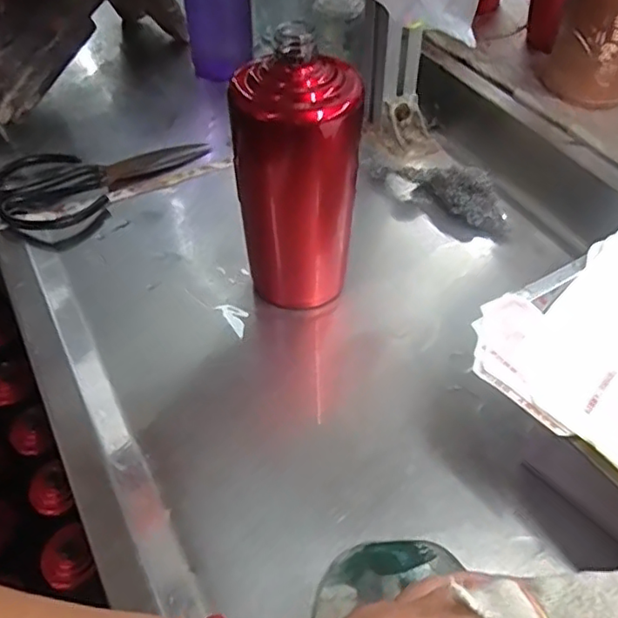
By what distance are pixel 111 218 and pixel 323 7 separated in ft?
1.06

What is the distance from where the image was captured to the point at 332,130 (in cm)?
37.9

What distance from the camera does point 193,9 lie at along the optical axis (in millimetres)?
689

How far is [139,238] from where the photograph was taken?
537 millimetres

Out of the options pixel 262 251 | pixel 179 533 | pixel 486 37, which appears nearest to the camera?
pixel 179 533

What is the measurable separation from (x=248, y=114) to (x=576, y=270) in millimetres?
240

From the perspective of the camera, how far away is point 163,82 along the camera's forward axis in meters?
0.67

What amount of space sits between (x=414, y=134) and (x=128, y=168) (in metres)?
0.29

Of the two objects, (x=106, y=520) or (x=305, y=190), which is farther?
(x=305, y=190)

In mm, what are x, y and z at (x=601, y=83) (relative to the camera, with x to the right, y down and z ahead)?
(285, -220, 599)

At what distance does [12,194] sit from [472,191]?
40.5cm

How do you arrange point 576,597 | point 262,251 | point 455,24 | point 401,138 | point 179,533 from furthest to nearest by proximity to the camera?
point 401,138 > point 262,251 > point 455,24 > point 179,533 > point 576,597

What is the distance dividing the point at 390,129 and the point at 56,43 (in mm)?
353

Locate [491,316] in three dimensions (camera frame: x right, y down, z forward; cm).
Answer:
(11.1, 0.5, 37.5)

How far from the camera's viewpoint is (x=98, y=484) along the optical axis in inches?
14.82

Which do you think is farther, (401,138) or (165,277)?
(401,138)

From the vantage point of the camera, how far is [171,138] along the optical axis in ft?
2.20

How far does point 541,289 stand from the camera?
0.40 meters

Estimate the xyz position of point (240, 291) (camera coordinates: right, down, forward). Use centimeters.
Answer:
(-5.5, -1.4, 49.5)

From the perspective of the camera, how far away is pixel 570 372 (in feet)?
1.18

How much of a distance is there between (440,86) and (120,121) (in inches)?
13.97

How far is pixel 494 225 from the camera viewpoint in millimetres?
538

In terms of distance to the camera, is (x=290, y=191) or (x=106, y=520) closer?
(x=106, y=520)
